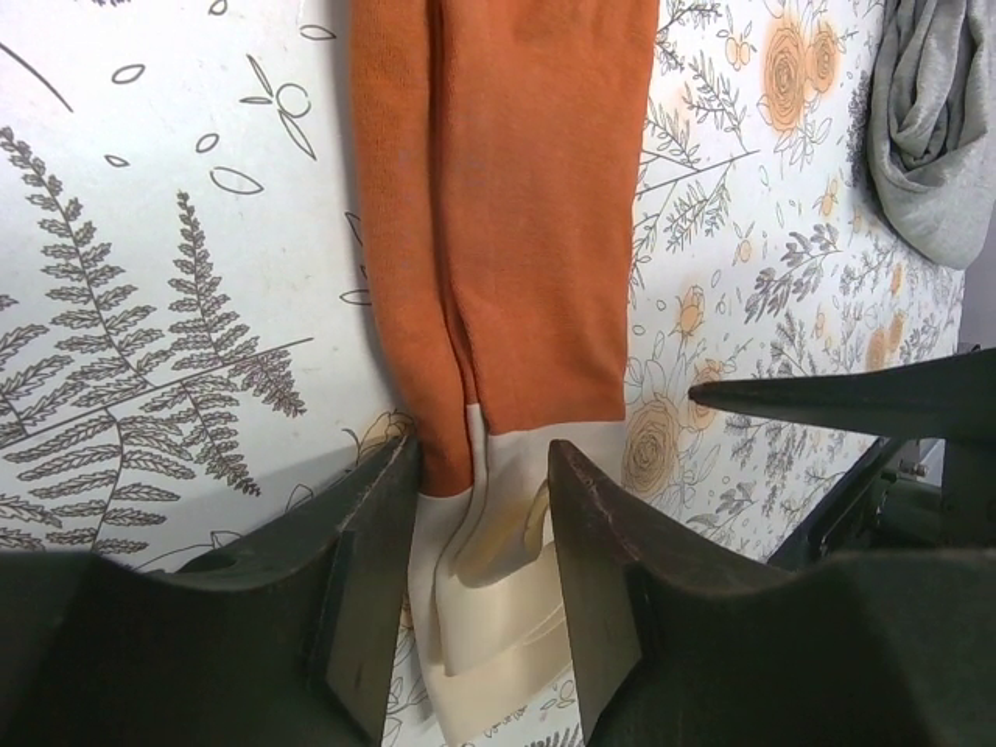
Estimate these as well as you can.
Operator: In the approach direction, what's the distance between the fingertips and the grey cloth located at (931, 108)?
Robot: about 215 mm
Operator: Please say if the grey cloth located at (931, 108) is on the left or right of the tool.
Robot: right
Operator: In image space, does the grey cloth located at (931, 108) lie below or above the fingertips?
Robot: above
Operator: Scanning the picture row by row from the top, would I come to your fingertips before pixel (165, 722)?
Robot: yes
